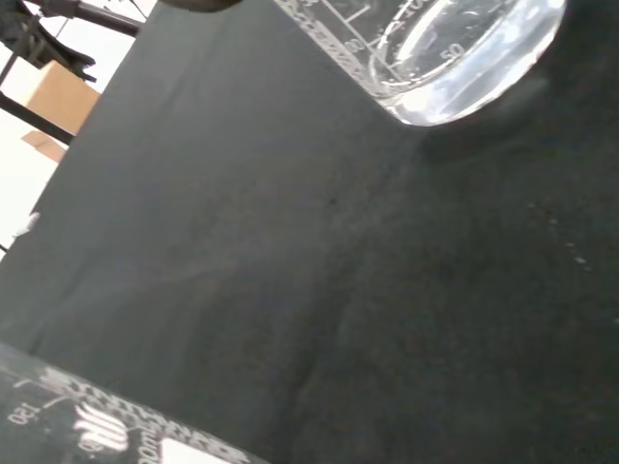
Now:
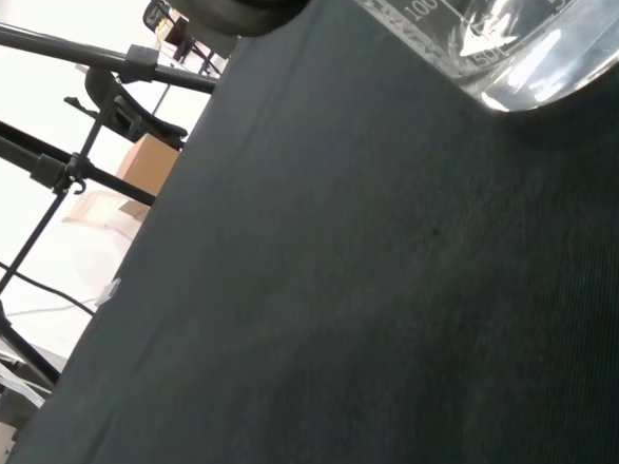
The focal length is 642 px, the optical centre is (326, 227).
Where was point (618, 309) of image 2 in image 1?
[460, 274]
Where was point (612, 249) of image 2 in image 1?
[462, 235]
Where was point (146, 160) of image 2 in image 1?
[53, 91]
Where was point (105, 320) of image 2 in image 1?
[25, 252]
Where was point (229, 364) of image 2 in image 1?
[166, 299]
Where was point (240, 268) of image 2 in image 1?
[176, 218]
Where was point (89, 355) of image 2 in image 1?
[8, 286]
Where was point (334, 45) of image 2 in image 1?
[270, 23]
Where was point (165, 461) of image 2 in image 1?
[104, 377]
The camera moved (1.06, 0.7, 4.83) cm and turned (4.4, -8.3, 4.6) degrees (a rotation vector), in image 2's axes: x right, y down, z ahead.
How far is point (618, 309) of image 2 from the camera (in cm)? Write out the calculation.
In image 1: (460, 274)
Lens distortion: small
With the camera's turn undone = (460, 274) rotated by (-4.4, 8.3, -4.6) degrees = (568, 312)
Disparity in x = 568 − 618 = -50 px
Pixels from centre = 568 − 326 = 242 px
Depth = (focal length × move right − pixels from centre × move ahead) ÷ disparity = (642 × 1.06 − 242 × 4.83) ÷ (-50) = (680.52 − 1168.86) ÷ (-50) = -488.34 ÷ (-50) = 9.8 cm
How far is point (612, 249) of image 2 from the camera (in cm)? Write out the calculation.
In image 1: (462, 235)
Lens distortion: small
With the camera's turn undone = (462, 235) rotated by (-4.4, 8.3, -4.6) degrees = (566, 271)
Disparity in x = 566 − 612 = -46 px
Pixels from centre = 566 − 326 = 240 px
Depth = (focal length × move right − pixels from centre × move ahead) ÷ disparity = (642 × 1.06 − 240 × 4.83) ÷ (-46) = (680.52 − 1159.2) ÷ (-46) = -478.68 ÷ (-46) = 10.4 cm
